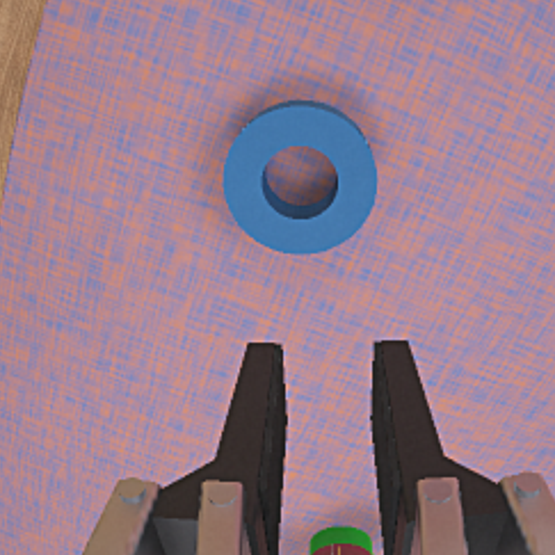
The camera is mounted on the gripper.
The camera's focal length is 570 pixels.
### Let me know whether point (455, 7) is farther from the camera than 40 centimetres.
no

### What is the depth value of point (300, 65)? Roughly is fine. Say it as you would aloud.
twenty-three centimetres

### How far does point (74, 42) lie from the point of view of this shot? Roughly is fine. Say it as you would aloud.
twenty-three centimetres

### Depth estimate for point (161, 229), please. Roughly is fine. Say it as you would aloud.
twenty-seven centimetres

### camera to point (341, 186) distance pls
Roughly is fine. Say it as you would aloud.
twenty-three centimetres

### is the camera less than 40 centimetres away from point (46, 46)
yes

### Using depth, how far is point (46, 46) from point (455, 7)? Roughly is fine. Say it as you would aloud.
eighteen centimetres

